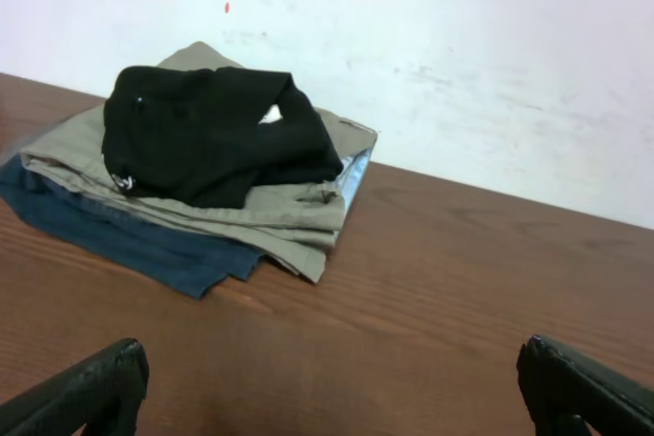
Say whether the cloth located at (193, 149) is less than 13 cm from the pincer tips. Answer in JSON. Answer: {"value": false}
